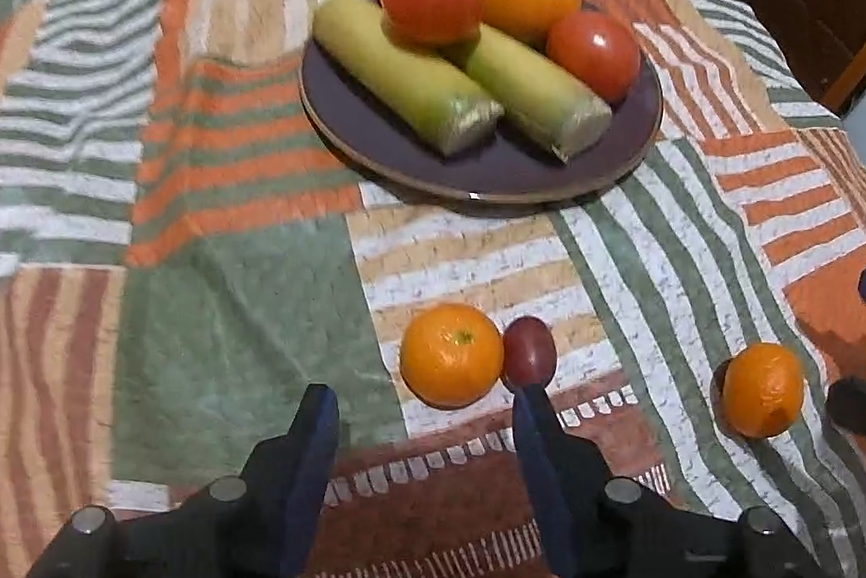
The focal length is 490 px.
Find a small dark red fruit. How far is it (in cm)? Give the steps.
Pixel: (530, 343)
Endpoints: (504, 353), (556, 353)
Size in the image = 556 - 504 = 52 px
True size: about 1.8 cm
Depth = focal length * true size / size in the image = 490 * 1.8 / 52 = 17.0 cm
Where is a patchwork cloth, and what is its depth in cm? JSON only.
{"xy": [102, 271], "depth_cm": 18.2}
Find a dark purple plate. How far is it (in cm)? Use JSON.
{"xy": [503, 171], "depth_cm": 21.9}
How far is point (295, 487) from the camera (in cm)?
8.1
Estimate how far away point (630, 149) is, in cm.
21.5
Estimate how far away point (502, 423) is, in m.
0.16
